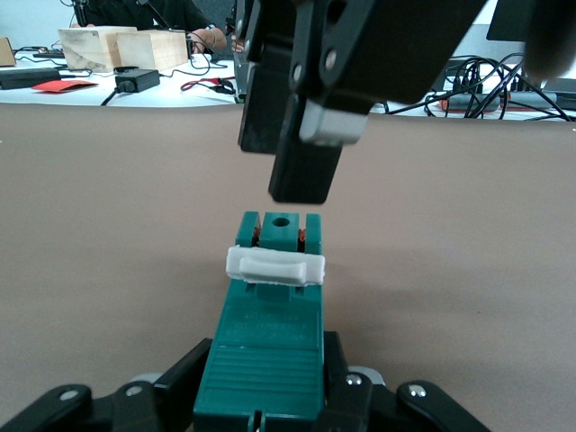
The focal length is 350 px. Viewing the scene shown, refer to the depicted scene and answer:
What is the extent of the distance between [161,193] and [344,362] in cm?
22.5

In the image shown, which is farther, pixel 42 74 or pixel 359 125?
pixel 42 74

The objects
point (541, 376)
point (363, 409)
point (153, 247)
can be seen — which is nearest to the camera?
point (363, 409)

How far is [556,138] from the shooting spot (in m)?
0.464

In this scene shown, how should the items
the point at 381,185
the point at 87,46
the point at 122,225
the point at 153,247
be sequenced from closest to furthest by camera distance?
the point at 153,247 < the point at 122,225 < the point at 381,185 < the point at 87,46

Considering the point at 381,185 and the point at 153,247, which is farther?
the point at 381,185

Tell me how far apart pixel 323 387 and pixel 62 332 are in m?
0.134

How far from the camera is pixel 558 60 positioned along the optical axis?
8.9 cm

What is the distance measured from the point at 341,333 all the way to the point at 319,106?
0.115 metres

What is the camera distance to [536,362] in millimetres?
160

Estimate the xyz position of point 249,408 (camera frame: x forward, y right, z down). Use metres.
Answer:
(0.107, -0.013, 0.058)

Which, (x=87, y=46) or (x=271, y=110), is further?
(x=87, y=46)

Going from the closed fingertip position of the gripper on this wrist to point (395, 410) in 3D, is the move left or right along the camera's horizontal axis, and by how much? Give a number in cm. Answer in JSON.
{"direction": "right", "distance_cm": 4.2}

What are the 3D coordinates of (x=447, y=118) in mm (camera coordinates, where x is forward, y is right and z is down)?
(542, 245, -159)

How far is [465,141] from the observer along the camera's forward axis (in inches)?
17.45

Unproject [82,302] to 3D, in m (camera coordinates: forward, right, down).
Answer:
(0.187, -0.113, 0.045)

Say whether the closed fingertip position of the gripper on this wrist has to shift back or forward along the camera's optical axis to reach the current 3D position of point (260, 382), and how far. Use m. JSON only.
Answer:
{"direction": "back", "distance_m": 0.049}

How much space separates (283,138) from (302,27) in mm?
35

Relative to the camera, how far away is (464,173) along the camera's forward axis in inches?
13.85

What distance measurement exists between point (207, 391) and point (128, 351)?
69 mm

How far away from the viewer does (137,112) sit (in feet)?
1.750

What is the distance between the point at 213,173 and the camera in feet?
1.108

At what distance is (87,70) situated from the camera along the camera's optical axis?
0.879 meters

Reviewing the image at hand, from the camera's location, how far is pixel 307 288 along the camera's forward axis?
15.5 centimetres

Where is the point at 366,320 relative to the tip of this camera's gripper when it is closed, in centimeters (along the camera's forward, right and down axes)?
(1.6, 5.0, -1.0)

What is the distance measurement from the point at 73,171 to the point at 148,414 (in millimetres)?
314

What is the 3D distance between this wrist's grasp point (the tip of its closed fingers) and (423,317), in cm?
8.3
